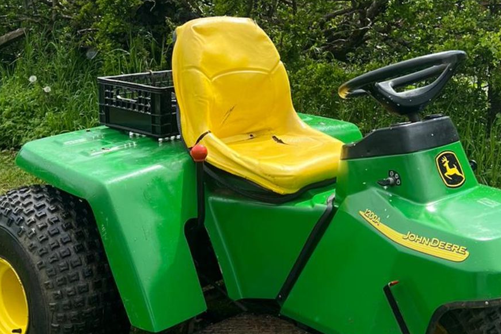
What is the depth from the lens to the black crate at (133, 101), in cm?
325.0
